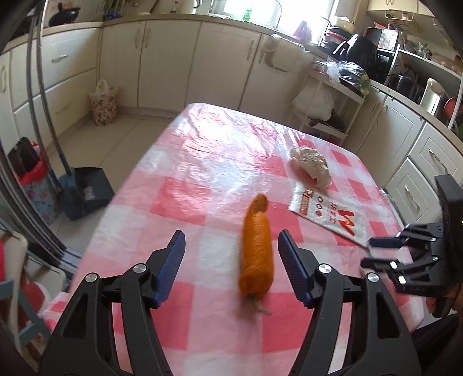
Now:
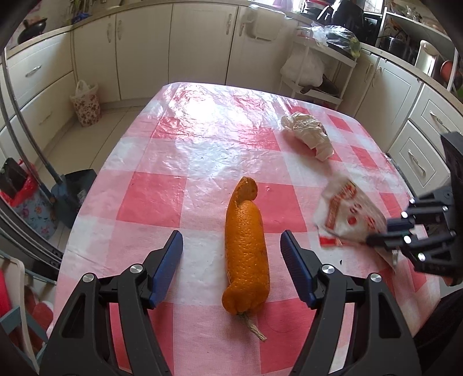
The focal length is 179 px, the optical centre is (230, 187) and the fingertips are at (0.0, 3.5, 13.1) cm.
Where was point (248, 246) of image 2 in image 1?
[260, 242]
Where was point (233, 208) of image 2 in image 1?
[250, 215]
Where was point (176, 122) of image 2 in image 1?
[202, 141]
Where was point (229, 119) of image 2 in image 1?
[246, 145]
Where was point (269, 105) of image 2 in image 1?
[281, 136]
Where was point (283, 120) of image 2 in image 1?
[292, 152]
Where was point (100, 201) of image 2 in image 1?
[134, 195]
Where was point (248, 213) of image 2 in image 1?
[261, 219]
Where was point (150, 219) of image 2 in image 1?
[180, 216]
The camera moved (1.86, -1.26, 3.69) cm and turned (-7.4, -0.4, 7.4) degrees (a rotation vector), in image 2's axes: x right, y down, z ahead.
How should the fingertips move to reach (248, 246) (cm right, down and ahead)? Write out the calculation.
Same point in image 1: (260, 242)
Lens distortion: small
With the camera's turn undone = (260, 242) rotated by (7.4, 0.4, -7.4) degrees = (266, 213)
Shift in y = 213 - 246 = -33 px
Pixels from centre = 213 - 187 = 26 px
Depth = (focal length × move down - pixels from centre × move ahead) / shift = (179 × (-1.26) - 26 × 3.69) / (-33) = (-225.54 - 95.94) / (-33) = -321.48 / (-33) = 9.7 cm
Right of the camera = (x - centre x) × depth / focal length = (248 - 230) × 9.7 / 179 = 1.0 cm
Down from the camera = (y - centre y) × depth / focal length = (246 - 187) × 9.7 / 179 = 3.2 cm
From the fingertips = (right, down, depth) - fingertips = (1.0, 3.2, 9.7) - (0.0, 3.5, 13.1) = (1.0, -0.3, -3.4) cm
Is that point where the fingertips would close? maybe
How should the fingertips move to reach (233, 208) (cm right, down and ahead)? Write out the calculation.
Same point in image 1: (250, 215)
Lens distortion: small
With the camera's turn undone = (250, 215) rotated by (7.4, 0.4, -7.4) degrees = (253, 189)
Shift in x = 253 - 233 = 20 px
Pixels from centre = 253 - 230 = 23 px
Depth = (focal length × move right - pixels from centre × move ahead) / shift = (179 × 1.86 - 23 × 3.69) / 20 = (332.94 - 84.87) / 20 = 248.07 / 20 = 12.4 cm
Right of the camera = (x - centre x) × depth / focal length = (233 - 230) × 12.4 / 179 = 0.2 cm
Down from the camera = (y - centre y) × depth / focal length = (208 - 187) × 12.4 / 179 = 1.5 cm
From the fingertips = (right, down, depth) - fingertips = (0.2, 1.5, 12.4) - (0.0, 3.5, 13.1) = (0.2, -2.0, -0.7) cm
Is that point where the fingertips would close? no
